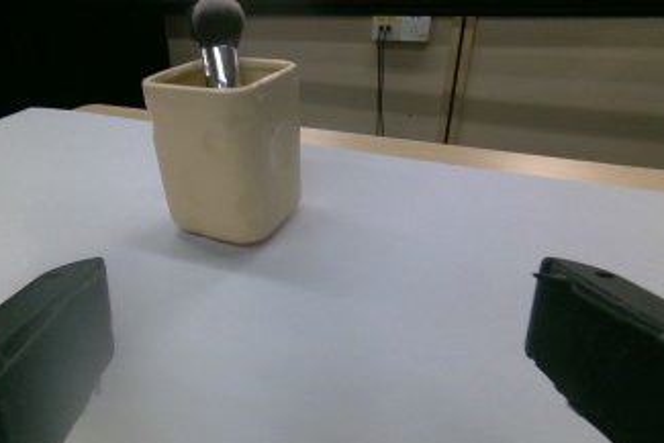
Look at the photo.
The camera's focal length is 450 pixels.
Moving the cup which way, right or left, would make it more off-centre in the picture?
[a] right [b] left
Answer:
b
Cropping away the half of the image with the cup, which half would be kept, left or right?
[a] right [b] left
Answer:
a
